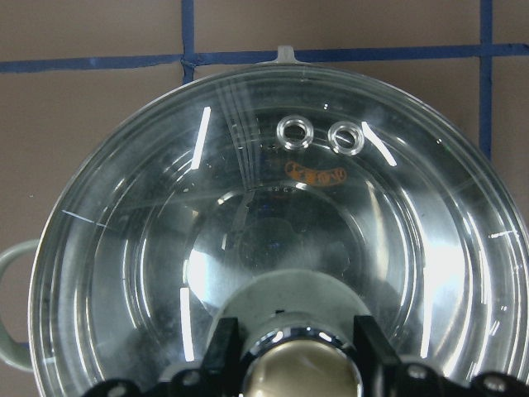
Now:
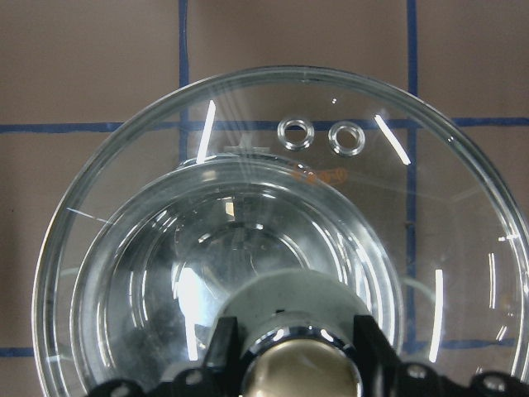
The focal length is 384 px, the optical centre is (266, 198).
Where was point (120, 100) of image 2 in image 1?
[106, 28]
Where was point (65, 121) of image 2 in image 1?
[38, 58]
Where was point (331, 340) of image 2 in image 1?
moved
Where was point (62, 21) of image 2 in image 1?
out of view
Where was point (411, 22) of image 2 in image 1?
out of view
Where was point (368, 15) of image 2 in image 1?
out of view
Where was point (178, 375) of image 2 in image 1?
on the gripper
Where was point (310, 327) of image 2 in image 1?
moved
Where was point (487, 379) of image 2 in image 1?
on the gripper
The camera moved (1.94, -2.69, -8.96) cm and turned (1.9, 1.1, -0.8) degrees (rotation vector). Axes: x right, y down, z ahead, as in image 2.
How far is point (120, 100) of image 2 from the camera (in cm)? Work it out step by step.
In image 1: (106, 28)
Lens distortion: small
Without the rotation = (106, 28) rotated by (-1.9, -1.1, 0.8) degrees = (102, 39)
Shift in y = 39 − 100 = -61 px
Pixels from centre = 39 − 198 = -159 px
Depth = (focal length × move down − pixels from centre × move ahead) ÷ shift = (384 × (-2.69) − (-159) × (-8.96)) ÷ (-61) = (-1032.96 − 1424.64) ÷ (-61) = -2457.6 ÷ (-61) = 40.3 cm
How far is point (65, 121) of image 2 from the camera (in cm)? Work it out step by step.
In image 1: (38, 58)
Lens distortion: small
Without the rotation = (38, 58) rotated by (-1.9, -1.1, 0.8) degrees = (33, 68)
Shift in y = 68 − 121 = -53 px
Pixels from centre = 68 − 198 = -130 px
Depth = (focal length × move down − pixels from centre × move ahead) ÷ shift = (384 × (-2.69) − (-130) × (-8.96)) ÷ (-53) = (-1032.96 − 1164.8) ÷ (-53) = -2197.76 ÷ (-53) = 41.5 cm
